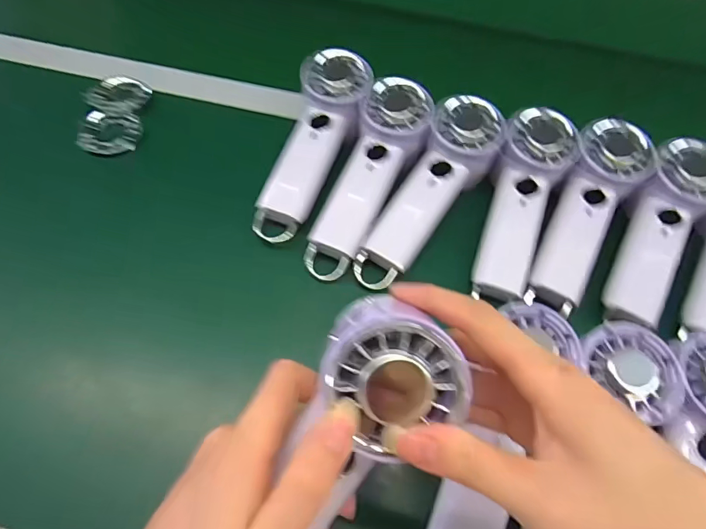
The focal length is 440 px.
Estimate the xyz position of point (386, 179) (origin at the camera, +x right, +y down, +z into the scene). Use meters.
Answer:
(0.029, -0.075, 0.391)

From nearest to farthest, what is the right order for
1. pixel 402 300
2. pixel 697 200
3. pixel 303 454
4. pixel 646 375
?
1. pixel 303 454
2. pixel 402 300
3. pixel 646 375
4. pixel 697 200

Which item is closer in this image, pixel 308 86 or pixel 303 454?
pixel 303 454

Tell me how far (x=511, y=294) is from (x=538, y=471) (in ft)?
0.675

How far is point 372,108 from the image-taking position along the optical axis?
395 mm

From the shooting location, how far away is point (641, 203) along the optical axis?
1.258 feet

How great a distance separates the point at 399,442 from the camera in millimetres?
180

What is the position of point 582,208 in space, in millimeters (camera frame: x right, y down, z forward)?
(196, -48, 377)

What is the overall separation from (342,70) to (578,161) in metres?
0.227

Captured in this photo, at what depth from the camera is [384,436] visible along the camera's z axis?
0.182 m

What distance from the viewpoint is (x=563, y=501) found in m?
0.157

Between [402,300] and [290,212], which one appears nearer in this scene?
[402,300]

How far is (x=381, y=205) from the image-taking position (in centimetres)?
38.5

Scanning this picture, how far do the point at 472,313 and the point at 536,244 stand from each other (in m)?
0.207

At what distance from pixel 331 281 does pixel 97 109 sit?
1.004ft

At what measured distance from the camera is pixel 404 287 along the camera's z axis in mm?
218

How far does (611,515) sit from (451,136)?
30.7cm

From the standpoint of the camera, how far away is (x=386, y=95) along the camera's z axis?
1.315ft

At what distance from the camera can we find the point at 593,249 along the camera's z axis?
0.370 metres

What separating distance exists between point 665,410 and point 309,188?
0.305 m

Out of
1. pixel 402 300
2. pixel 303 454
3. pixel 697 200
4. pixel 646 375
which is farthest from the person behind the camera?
pixel 697 200

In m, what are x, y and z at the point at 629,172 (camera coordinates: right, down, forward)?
(0.237, -0.079, 0.378)

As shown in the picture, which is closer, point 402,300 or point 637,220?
point 402,300
